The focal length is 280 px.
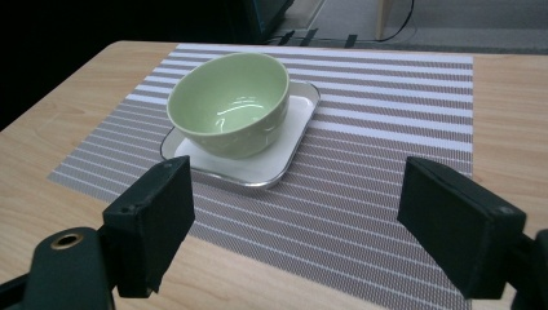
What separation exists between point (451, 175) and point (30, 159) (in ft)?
1.581

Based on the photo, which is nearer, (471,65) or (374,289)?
(374,289)

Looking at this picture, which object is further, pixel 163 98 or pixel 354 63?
pixel 163 98

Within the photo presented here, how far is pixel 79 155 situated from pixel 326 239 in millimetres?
329

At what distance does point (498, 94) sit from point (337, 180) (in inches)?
7.62

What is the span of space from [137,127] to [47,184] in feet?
0.405

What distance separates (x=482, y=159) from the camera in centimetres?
24.5

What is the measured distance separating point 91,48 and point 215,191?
1154mm

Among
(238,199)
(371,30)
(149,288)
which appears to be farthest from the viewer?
(371,30)

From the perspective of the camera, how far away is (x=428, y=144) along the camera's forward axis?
266 millimetres

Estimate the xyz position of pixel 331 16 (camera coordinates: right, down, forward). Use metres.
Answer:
(0.378, -0.902, 1.820)

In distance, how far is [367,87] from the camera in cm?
33.3

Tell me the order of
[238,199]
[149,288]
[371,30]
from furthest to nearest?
[371,30]
[238,199]
[149,288]

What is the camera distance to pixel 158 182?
75 millimetres

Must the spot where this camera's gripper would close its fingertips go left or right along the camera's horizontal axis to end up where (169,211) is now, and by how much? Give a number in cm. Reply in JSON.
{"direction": "left", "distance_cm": 3.7}

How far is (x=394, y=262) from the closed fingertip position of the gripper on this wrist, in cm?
14.5

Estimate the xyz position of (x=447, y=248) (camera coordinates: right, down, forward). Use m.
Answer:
(0.046, 0.025, 0.074)

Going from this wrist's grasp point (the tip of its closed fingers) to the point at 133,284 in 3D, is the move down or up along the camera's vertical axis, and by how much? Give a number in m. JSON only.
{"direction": "down", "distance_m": 0.025}

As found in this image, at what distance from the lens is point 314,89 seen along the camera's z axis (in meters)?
0.322

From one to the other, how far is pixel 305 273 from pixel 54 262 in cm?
18.8

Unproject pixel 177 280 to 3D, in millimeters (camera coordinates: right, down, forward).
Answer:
(-79, 104, 231)

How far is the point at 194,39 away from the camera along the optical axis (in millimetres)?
1463

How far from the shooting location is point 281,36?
5.834 ft

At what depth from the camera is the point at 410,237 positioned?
0.216 m

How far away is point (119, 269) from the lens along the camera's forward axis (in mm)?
66

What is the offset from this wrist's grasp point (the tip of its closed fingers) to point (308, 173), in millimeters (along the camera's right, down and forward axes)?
(25, 12, 160)

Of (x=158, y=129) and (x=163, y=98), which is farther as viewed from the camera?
(x=163, y=98)
